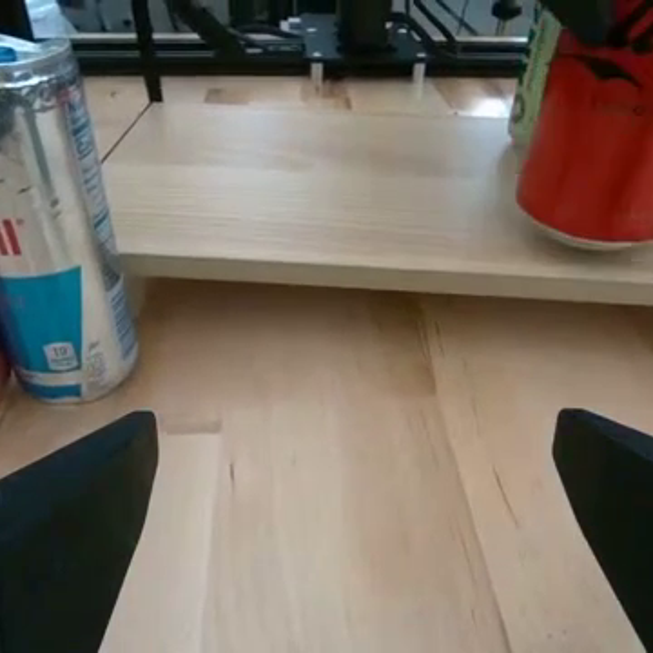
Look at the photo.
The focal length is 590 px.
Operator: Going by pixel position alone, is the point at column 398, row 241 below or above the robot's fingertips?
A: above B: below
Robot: A: above
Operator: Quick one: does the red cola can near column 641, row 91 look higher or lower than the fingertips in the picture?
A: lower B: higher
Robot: B: higher
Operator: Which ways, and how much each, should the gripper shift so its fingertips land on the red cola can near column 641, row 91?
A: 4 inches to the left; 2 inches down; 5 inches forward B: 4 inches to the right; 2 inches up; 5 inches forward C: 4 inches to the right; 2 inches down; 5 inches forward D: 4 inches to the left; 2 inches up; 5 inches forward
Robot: B: 4 inches to the right; 2 inches up; 5 inches forward
